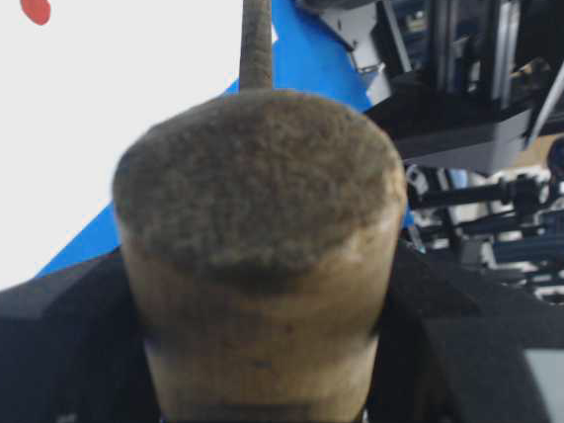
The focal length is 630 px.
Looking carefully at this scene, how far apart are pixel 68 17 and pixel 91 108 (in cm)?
5.4

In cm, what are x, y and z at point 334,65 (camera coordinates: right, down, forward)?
(5.9, -16.4, 70.8)

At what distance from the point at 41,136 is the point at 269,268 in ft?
0.961

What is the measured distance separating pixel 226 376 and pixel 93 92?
1.031 ft

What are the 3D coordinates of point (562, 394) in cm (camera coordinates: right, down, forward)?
(3.8, 2.5, 8.7)

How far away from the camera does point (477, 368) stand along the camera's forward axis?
0.087m

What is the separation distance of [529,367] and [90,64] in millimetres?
345

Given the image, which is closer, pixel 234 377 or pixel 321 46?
pixel 234 377

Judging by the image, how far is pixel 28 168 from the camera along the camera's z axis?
0.329 m

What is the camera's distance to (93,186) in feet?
1.212

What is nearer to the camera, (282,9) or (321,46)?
(282,9)

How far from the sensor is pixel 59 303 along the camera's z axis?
109 mm

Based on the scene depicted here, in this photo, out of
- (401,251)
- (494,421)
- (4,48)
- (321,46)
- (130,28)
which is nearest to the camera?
(494,421)

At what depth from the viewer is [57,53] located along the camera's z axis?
35.6 centimetres

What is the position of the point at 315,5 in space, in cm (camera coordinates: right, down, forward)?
(3.4, -21.0, 64.1)

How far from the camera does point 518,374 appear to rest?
0.089 m

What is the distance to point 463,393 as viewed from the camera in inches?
3.27

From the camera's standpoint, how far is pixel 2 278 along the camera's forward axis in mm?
110

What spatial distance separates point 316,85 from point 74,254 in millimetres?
556

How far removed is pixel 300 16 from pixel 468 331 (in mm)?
592

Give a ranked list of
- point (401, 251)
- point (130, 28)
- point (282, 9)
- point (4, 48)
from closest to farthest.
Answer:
1. point (401, 251)
2. point (4, 48)
3. point (130, 28)
4. point (282, 9)

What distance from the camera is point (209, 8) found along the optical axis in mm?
499

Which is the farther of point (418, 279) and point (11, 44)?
point (11, 44)
